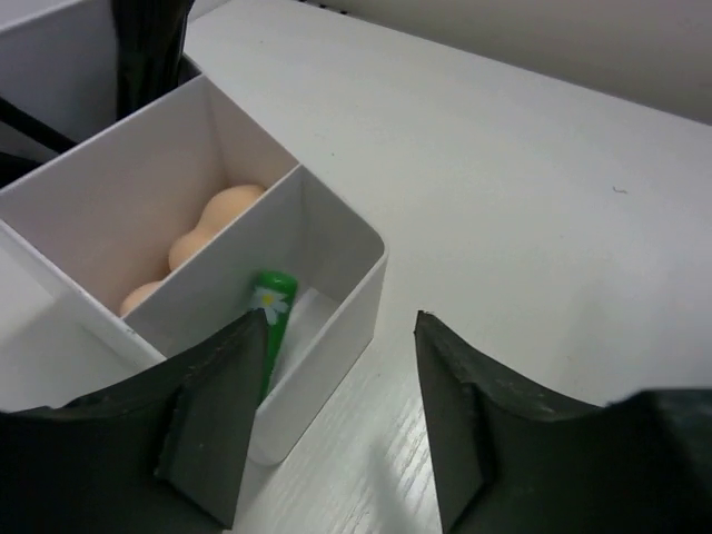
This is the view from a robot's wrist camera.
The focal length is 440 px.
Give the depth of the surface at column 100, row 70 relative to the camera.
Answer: roughly 0.186 metres
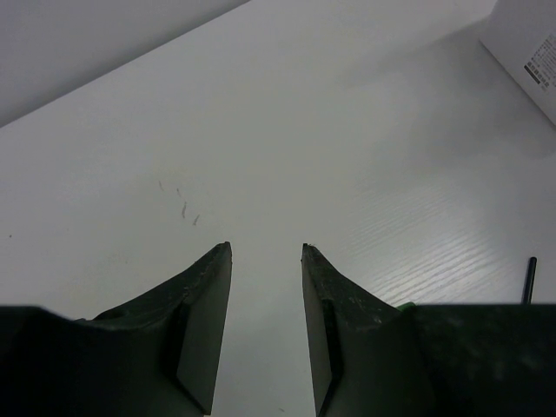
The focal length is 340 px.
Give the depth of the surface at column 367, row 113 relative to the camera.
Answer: roughly 0.338 metres
